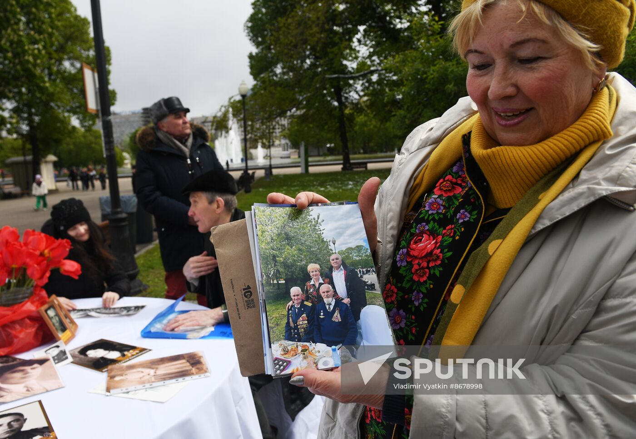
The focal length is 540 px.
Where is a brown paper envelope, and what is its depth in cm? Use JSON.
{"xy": [240, 294], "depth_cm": 76.3}
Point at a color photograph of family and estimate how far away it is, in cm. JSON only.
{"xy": [319, 280], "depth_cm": 75.1}
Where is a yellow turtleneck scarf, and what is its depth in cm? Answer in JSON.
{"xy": [505, 194], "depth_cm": 75.8}
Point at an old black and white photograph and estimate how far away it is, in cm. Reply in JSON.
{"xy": [156, 371], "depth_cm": 121.4}
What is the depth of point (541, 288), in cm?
67.0
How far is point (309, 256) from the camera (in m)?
0.76
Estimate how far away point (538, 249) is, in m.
0.69
